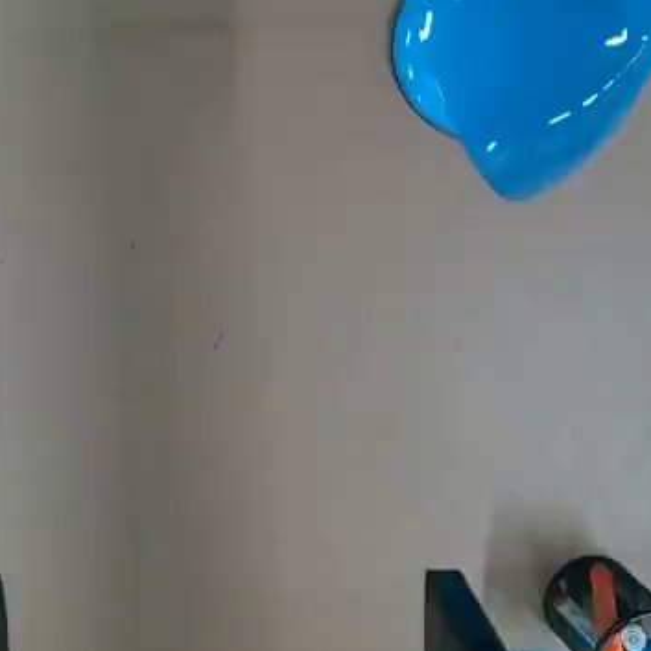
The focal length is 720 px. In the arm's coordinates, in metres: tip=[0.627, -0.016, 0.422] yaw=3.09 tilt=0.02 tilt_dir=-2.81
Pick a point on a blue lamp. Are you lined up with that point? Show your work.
Blue lamp: pixel (556, 56)
Spot straight below the gripper: (241, 338)
Offset right in the picture: about 0.109 m
Offset up in the picture: about 0.135 m
Picture right, in the arm's axes = (cos(yaw), sin(yaw)) = (cos(3.09), sin(3.09)) = (-0.999, 0.052)
Picture up, in the arm's axes = (-sin(yaw), cos(yaw)) = (-0.052, -0.999)
Move = offset right * picture right + offset up * picture up = 0.109 * (-0.999, 0.052) + 0.135 * (-0.052, -0.999) = (-0.116, -0.129) m
Goal = tip + move = (0.627, -0.016) + (-0.116, -0.129) = (0.511, -0.145) m
Distance to move = sqrt((-0.116)^2 + (-0.129)^2) = 0.173 m
Lined up (within 0.02 m)? 0.173 >= 0.02, so no
